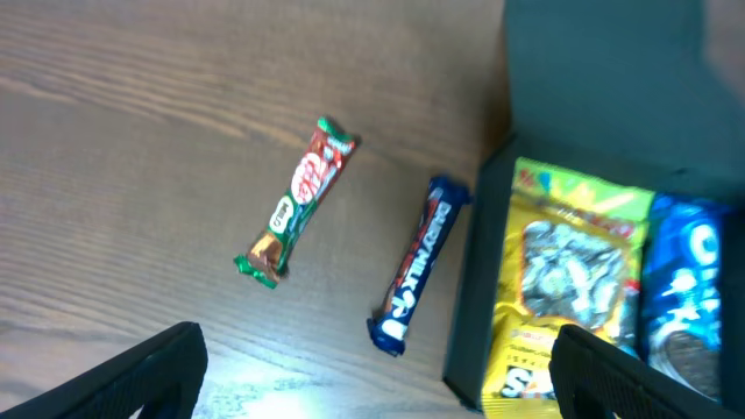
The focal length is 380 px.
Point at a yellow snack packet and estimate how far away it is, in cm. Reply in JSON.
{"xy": [575, 231], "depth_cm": 26.8}
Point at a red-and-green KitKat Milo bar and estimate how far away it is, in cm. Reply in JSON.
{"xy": [262, 263], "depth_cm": 28.6}
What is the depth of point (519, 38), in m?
0.362
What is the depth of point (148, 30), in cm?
35.7
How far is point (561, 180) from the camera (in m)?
0.296
